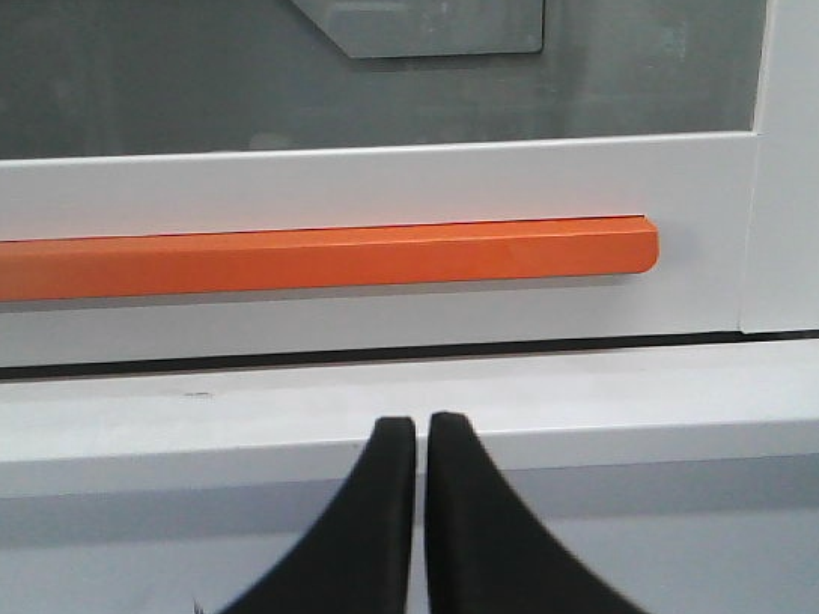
axial distance tip to the white upright post: 25.5 cm
Cam view up-or-down from the tool axis for the white upright post: up
the white upright post left/right of gripper: right
the bar camera range: 34.2 cm
the bar sideways distance from gripper: left: 5.9 cm
